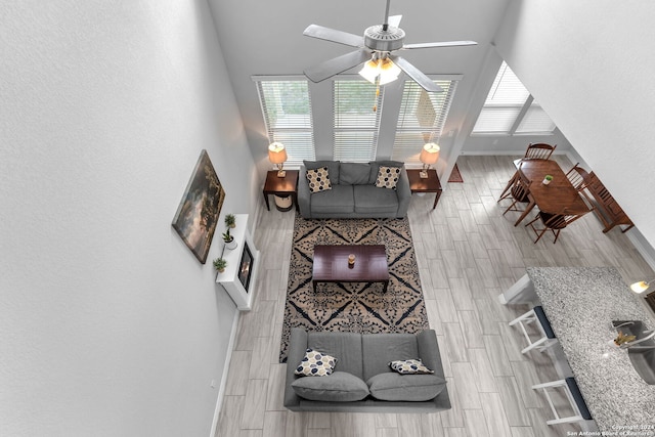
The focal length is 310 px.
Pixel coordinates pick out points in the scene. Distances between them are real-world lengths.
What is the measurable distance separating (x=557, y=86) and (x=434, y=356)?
3136 mm

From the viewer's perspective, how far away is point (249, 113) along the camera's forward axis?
5.16 metres

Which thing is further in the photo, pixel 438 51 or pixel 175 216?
pixel 438 51

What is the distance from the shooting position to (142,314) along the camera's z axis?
2.30 metres

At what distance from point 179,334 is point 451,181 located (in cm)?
561

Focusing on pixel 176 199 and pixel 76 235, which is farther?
pixel 176 199

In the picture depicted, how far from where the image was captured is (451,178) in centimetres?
648

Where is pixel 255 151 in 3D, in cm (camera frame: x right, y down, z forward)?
(-134, -124, 579)

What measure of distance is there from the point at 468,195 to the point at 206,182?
4.93 meters

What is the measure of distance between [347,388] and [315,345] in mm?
891

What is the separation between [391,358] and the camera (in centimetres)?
379

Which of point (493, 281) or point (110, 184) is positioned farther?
point (493, 281)

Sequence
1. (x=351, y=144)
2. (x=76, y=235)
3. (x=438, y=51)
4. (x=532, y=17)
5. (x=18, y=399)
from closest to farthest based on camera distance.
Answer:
1. (x=18, y=399)
2. (x=76, y=235)
3. (x=532, y=17)
4. (x=438, y=51)
5. (x=351, y=144)

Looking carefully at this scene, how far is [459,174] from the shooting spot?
6.55 meters

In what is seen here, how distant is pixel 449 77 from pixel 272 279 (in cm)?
407

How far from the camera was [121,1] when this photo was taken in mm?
2186

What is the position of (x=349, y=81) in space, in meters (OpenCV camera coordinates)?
(0.33, -2.09, 4.74)

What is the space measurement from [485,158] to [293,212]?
14.7 ft

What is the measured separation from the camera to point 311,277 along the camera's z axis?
4.93m

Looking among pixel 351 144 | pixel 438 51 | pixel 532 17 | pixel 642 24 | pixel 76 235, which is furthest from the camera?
pixel 351 144

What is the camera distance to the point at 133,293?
2207mm

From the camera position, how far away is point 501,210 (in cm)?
590

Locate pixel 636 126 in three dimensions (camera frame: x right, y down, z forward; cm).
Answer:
(234, -70, 236)
